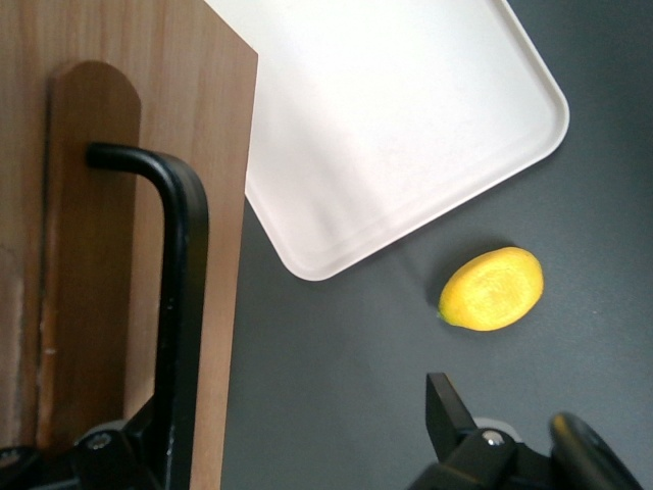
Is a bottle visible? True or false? false
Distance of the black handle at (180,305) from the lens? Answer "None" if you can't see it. Close to 101 mm.
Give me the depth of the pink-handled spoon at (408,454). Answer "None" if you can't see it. None
